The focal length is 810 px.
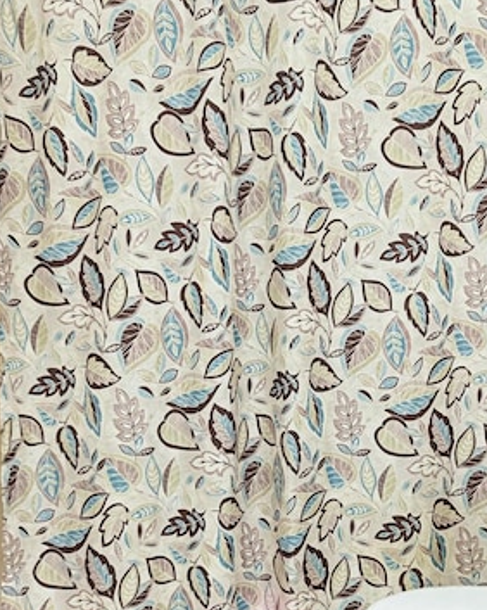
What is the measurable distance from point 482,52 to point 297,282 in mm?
664

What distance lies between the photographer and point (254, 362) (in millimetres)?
1915

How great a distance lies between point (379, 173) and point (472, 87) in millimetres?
285

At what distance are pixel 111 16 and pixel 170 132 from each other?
262 mm

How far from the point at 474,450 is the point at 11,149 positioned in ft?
4.11

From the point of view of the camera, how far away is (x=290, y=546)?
73.9 inches

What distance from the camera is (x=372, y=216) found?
1875 millimetres

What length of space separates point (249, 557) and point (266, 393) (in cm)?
42

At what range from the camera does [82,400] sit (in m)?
1.88

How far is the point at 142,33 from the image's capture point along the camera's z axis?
1860 mm

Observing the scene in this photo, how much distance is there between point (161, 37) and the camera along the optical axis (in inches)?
73.3

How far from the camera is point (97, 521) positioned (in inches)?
74.3

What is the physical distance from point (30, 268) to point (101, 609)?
811 millimetres

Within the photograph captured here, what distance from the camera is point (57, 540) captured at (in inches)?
74.2

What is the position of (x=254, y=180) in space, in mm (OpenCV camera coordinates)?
(31, -277, 1904)

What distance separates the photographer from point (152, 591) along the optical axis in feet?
6.22

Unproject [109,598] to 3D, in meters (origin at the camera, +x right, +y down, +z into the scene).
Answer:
(-0.32, 0.70, 1.89)

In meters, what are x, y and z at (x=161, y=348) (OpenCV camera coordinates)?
(-0.18, 0.10, 1.87)
